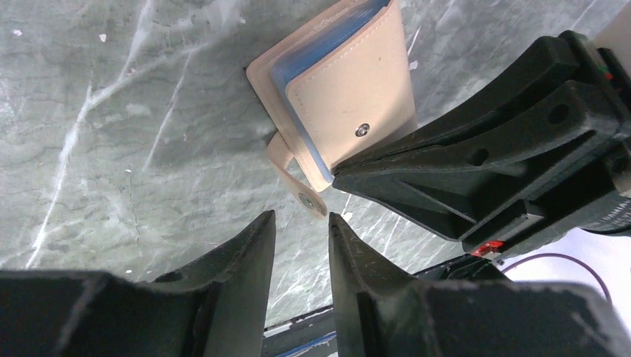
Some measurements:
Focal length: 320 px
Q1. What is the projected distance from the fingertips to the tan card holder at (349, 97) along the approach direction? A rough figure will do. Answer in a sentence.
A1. The approach depth from the fingertips to the tan card holder is about 2 inches.

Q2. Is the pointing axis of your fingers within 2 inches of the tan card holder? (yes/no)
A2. Yes

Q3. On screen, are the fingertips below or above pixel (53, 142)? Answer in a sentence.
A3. In the picture, the fingertips are below pixel (53, 142).

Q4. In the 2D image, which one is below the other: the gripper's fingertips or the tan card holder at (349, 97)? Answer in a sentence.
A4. In the 2D image, the gripper's fingertips are below the tan card holder at (349, 97).

